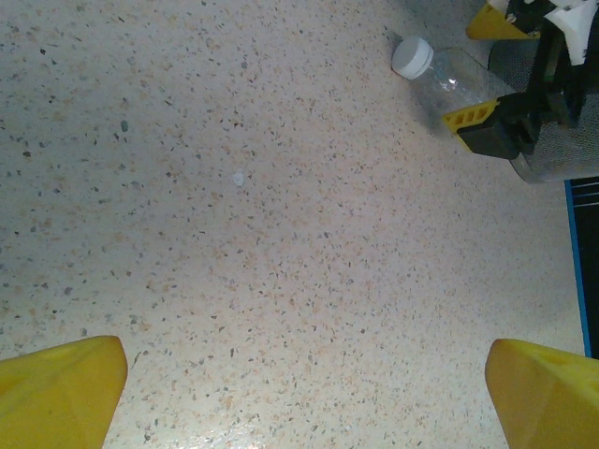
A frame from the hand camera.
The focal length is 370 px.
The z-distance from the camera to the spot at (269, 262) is 8.3 inches.
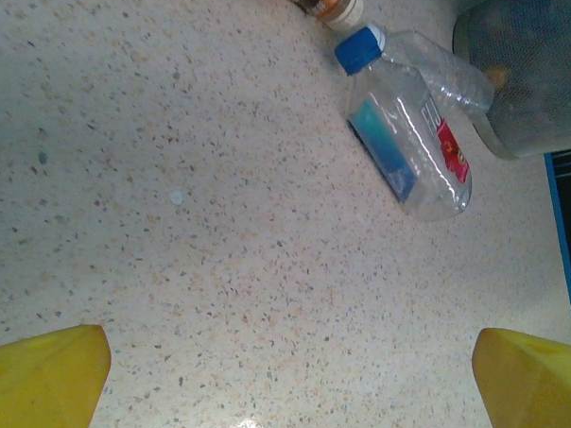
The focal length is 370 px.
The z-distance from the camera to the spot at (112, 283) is 6.7 inches.
